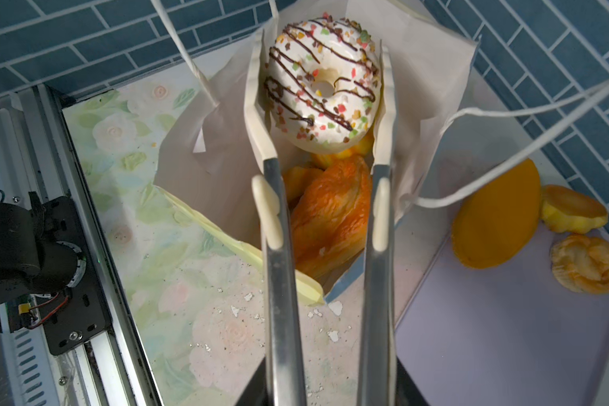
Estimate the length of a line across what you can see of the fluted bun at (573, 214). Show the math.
Physical size: about 6.0 cm
Edge pixels: (573, 232), (575, 191)
Size in the image = sqrt((575 - 573)^2 + (232 - 191)^2) = 41 px
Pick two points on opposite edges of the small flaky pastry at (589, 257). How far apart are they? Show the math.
Physical size: about 7.6 cm
Edge pixels: (585, 292), (592, 237)
Size in the image = sqrt((592 - 585)^2 + (292 - 237)^2) = 55 px
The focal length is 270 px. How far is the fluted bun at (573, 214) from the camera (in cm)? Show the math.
Distance from the camera = focal length * physical size / size in the image = 270 * 6.0 / 41 = 39.5 cm
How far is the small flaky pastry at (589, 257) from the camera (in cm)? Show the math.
Distance from the camera = focal length * physical size / size in the image = 270 * 7.6 / 55 = 37.3 cm
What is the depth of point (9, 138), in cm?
42.3
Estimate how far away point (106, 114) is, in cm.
44.7
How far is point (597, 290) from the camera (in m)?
0.375
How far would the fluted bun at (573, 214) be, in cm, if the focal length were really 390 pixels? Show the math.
Distance from the camera = focal length * physical size / size in the image = 390 * 6.0 / 41 = 57.1 cm
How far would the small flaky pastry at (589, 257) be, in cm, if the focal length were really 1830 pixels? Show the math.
Distance from the camera = focal length * physical size / size in the image = 1830 * 7.6 / 55 = 252.9 cm
